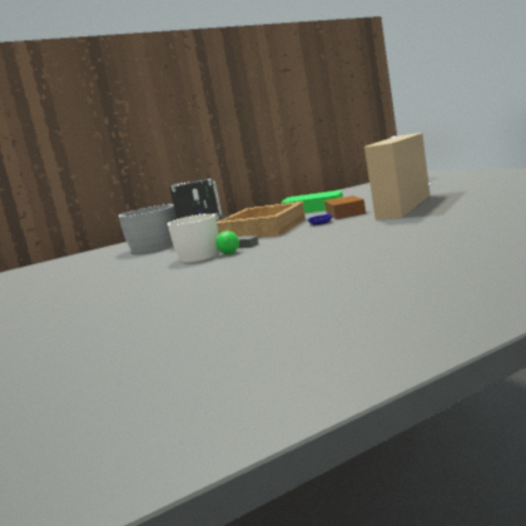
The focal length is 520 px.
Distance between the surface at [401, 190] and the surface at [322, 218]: 16.9 centimetres
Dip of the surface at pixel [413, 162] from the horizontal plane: 90 deg
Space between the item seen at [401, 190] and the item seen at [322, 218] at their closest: 9.7 centimetres
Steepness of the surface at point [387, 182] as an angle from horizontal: 90 deg
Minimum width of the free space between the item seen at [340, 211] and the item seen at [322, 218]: 0.9 centimetres
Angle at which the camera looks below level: 13 deg
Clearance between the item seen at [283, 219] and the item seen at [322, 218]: 3.2 centimetres
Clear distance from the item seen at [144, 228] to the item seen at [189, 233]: 11.2 centimetres
